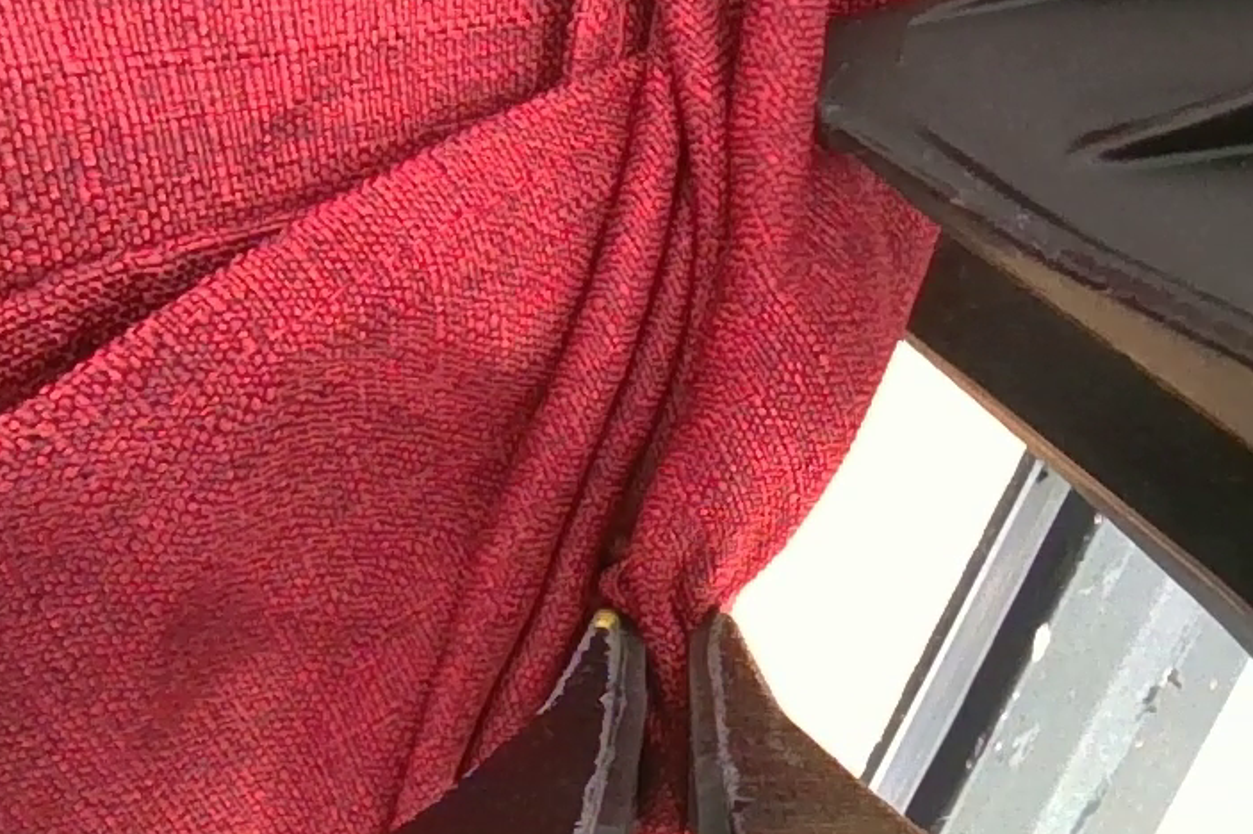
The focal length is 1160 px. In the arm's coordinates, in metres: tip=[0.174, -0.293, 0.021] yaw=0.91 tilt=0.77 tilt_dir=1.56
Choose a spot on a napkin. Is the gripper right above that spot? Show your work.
Napkin: at (54, 328)
Spot straight below the gripper: (608, 602)
Error right in the picture ≈ -0.060 m
Error up in the picture ≈ 0.050 m
Picture right, in the arm's axes = (cos(yaw), sin(yaw)) = (cos(0.91), sin(0.91)) = (0.614, 0.790)
Picture up, in the arm's axes = (-sin(yaw), cos(yaw)) = (-0.790, 0.614)
Move = error right × picture right + error up × picture up = -0.060 × (0.614, 0.790) + 0.050 × (-0.790, 0.614) = (-0.076, -0.017) m
New position = tip + move = (0.174, -0.293) + (-0.076, -0.017) = (0.098, -0.310) m
Distance to move = √((-0.076)² + (-0.017)²) = 0.078 m
Lined up (within 0.02 m)? 0.078 ≥ 0.02, so no
